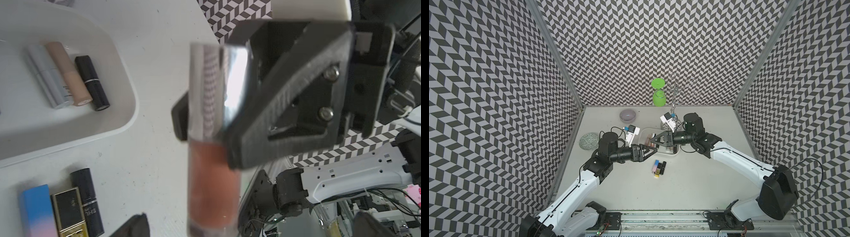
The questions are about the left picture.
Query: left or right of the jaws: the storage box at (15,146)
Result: Left, judging by the image.
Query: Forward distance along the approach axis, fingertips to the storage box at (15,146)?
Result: Estimated 127 millimetres.
